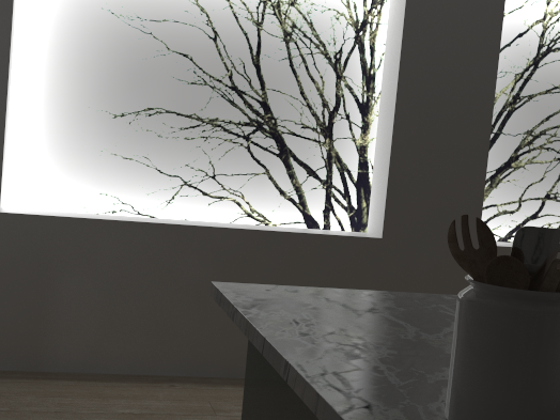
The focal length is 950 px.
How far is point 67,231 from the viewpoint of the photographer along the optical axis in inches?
162

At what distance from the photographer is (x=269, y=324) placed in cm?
196

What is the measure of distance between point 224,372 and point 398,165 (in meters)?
1.26

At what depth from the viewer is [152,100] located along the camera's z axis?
4.56 metres

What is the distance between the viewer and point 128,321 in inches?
166

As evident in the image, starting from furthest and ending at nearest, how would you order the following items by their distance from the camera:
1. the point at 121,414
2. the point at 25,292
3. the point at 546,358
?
the point at 25,292
the point at 121,414
the point at 546,358

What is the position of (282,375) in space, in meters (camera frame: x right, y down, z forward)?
(0.00, 0.29, 1.67)

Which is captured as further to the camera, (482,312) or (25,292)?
(25,292)

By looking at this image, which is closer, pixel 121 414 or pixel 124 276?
pixel 121 414

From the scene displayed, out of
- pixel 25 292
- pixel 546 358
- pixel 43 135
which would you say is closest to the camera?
pixel 546 358

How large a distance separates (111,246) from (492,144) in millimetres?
2088

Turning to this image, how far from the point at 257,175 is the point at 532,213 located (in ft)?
4.99

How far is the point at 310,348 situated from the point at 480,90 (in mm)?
3006

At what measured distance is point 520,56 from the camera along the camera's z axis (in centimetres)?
498

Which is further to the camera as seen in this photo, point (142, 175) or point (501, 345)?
point (142, 175)

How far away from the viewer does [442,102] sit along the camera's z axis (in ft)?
14.7

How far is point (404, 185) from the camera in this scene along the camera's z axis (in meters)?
4.46

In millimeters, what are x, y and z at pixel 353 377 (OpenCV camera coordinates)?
(121, 278, 1569)

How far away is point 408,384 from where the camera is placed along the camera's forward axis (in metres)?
1.56

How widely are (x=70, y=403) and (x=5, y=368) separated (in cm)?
56

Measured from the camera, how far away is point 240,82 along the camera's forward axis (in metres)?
4.65

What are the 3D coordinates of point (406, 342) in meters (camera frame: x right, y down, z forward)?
(0.25, 0.27, 1.90)

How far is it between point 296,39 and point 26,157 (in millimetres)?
1432
